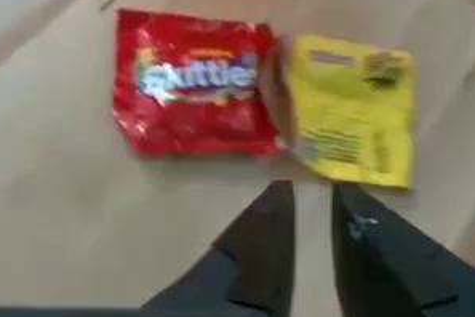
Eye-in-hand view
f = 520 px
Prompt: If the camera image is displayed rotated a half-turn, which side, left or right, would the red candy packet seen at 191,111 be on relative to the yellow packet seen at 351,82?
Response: right

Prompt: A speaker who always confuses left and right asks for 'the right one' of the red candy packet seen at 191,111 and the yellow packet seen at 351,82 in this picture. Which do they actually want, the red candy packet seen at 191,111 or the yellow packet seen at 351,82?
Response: the red candy packet

